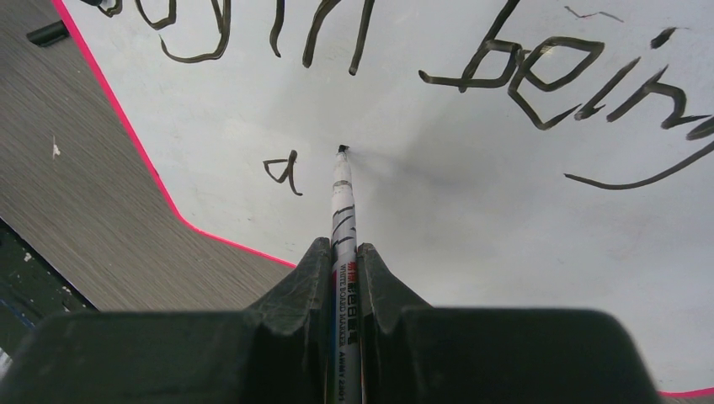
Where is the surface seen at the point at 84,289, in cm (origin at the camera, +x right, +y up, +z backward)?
(-27.7, -8.5, -37.2)

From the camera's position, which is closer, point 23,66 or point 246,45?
point 246,45

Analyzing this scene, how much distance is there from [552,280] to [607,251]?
4.0 cm

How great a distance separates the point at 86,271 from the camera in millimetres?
370

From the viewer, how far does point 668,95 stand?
0.113 metres

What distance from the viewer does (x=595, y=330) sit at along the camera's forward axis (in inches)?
1.29

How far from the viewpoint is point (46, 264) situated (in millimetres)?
376

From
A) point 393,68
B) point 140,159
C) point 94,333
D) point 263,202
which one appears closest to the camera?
point 94,333

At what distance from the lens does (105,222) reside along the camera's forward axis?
1.195 ft

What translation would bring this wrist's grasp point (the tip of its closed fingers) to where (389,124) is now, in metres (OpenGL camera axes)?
(0.019, 0.054, -0.010)

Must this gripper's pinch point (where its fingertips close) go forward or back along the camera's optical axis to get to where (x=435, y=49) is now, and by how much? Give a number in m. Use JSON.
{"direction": "back", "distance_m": 0.022}

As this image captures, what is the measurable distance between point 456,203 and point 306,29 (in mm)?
107

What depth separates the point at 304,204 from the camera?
0.233 m

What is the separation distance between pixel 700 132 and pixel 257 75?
168 millimetres

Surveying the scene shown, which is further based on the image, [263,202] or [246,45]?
[263,202]

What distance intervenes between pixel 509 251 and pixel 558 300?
0.177 ft

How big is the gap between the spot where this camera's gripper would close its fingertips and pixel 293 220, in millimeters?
111

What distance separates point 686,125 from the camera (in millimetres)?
119

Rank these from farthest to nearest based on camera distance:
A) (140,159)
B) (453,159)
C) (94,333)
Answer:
(140,159) → (453,159) → (94,333)

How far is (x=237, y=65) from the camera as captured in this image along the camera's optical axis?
0.163 m

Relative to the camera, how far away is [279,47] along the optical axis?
149 millimetres

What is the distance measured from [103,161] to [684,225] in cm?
44.4

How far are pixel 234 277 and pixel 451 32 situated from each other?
29.8 centimetres

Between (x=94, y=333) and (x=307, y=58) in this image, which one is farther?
(x=307, y=58)

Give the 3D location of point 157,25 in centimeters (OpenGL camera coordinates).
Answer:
(-8.7, 8.0, -16.0)

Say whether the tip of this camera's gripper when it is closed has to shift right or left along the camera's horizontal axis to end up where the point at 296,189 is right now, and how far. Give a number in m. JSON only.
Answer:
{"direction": "left", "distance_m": 0.031}

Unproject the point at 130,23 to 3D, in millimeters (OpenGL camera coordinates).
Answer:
(-102, 83, -164)
